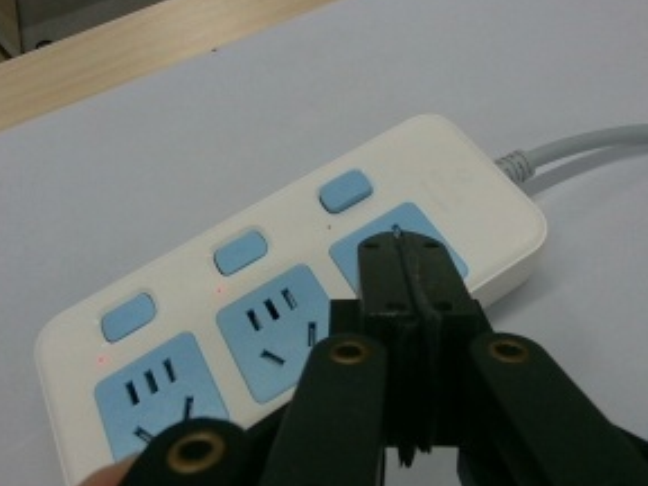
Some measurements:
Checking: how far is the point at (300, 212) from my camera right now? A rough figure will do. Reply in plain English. It's 7in away.
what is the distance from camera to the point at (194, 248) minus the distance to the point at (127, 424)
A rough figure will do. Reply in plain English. The point at (194, 248) is farther by 1in.
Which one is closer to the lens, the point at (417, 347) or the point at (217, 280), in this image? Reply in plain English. The point at (417, 347), it seems.
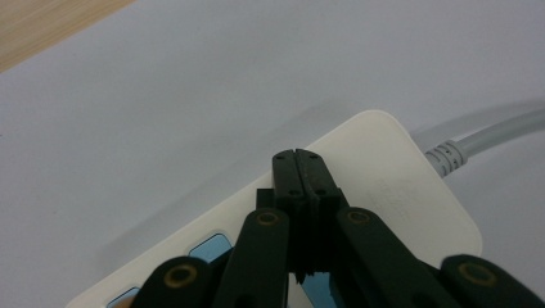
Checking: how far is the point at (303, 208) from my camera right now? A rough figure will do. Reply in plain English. It's 3in away.
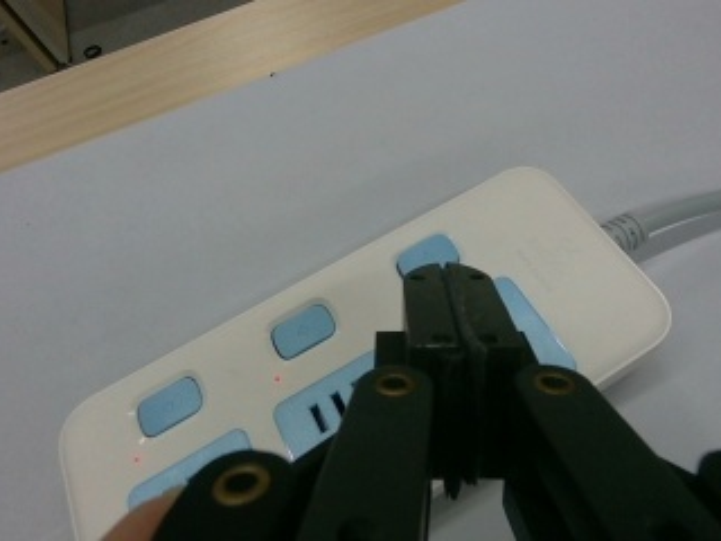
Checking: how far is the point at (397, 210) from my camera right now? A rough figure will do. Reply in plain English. It's 8in away.
